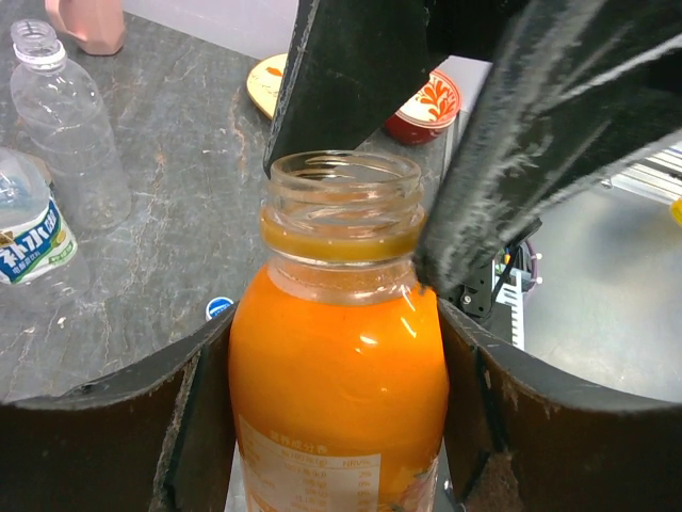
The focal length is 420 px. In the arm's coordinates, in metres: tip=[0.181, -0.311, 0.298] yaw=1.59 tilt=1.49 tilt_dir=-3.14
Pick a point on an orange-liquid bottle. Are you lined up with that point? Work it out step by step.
Orange-liquid bottle: pixel (339, 376)
Going straight down, the gripper lands at: (342, 309)
Error right in the picture ≈ -0.010 m
Error up in the picture ≈ -0.040 m
Picture right, in the arm's axes = (cos(yaw), sin(yaw)) = (cos(1.59), sin(1.59)) = (-0.019, 1.000)
Picture up, in the arm's axes = (-sin(yaw), cos(yaw)) = (-1.000, -0.019)
Move = error right × picture right + error up × picture up = -0.010 × (-0.019, 1.000) + (-0.040) × (-1.000, -0.019) = (0.040, -0.009) m
New position = tip + move = (0.181, -0.311) + (0.040, -0.009) = (0.221, -0.320) m
Distance to move = √(0.040² + (-0.009)²) = 0.041 m
Lined up (within 0.02 m)? 0.041 ≥ 0.02, so no
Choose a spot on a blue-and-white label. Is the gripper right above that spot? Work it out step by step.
Blue-and-white label: pixel (36, 245)
Going straight down, the gripper lands at: (342, 309)
Error right in the picture ≈ -0.207 m
Error up in the picture ≈ 0.119 m
Picture right, in the arm's axes = (cos(yaw), sin(yaw)) = (cos(1.59), sin(1.59)) = (-0.019, 1.000)
Picture up, in the arm's axes = (-sin(yaw), cos(yaw)) = (-1.000, -0.019)
Move = error right × picture right + error up × picture up = -0.207 × (-0.019, 1.000) + 0.119 × (-1.000, -0.019) = (-0.115, -0.209) m
New position = tip + move = (0.181, -0.311) + (-0.115, -0.209) = (0.066, -0.520) m
Distance to move = √((-0.115)² + (-0.209)²) = 0.239 m
Lined up (within 0.02 m)? 0.239 ≥ 0.02, so no
